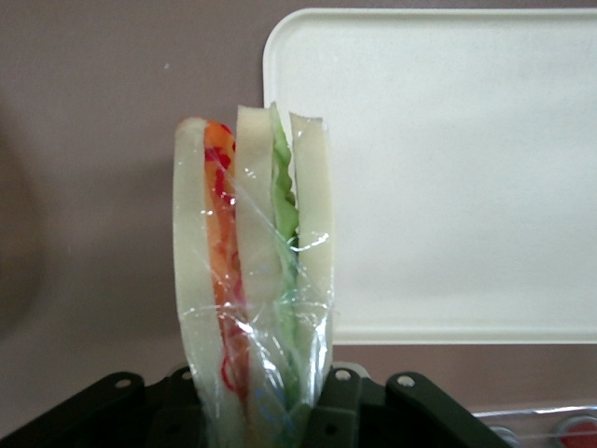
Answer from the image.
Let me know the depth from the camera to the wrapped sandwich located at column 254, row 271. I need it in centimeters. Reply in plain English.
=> The picture puts the wrapped sandwich located at column 254, row 271 at a depth of 10.6 centimeters.
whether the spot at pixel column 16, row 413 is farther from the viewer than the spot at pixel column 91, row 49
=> yes
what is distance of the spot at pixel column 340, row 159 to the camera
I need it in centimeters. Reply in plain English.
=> The range from the camera to the spot at pixel column 340, row 159 is 28.0 centimeters.
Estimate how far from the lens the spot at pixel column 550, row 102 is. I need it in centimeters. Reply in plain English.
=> The range from the camera to the spot at pixel column 550, row 102 is 26.7 centimeters.
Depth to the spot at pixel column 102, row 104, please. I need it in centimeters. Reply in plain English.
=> The spot at pixel column 102, row 104 appears at a camera distance of 27.0 centimeters.
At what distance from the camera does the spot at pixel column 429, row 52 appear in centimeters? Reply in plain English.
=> From the viewpoint of this photo, the spot at pixel column 429, row 52 is 25.6 centimeters away.
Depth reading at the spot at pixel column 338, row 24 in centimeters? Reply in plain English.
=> The range from the camera to the spot at pixel column 338, row 24 is 24.9 centimeters.
